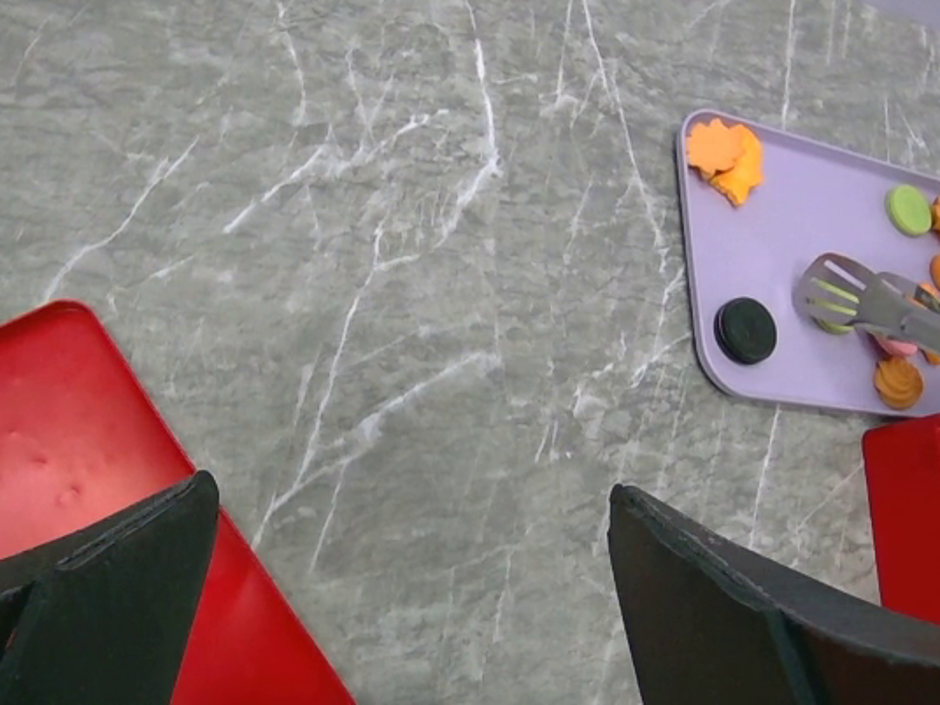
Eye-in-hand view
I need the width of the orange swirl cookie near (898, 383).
roughly 0.039 metres

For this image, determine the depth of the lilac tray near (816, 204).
Somewhere near 0.533 metres.

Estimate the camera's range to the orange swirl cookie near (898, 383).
It's 0.501 metres away.

